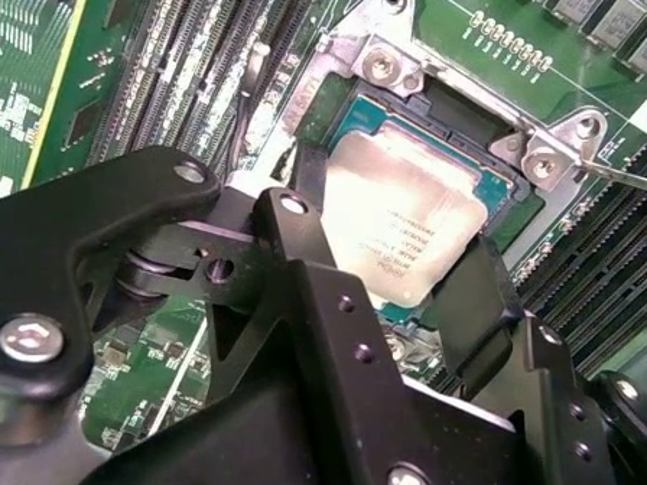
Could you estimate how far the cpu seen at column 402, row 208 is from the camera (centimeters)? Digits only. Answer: 14.5
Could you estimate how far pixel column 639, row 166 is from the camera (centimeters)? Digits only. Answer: 14.1
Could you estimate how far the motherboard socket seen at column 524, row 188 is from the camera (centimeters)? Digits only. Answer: 14.3
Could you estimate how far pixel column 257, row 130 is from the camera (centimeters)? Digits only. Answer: 14.6
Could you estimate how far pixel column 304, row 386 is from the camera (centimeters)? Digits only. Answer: 7.5
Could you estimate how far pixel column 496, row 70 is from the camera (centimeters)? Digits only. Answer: 13.4
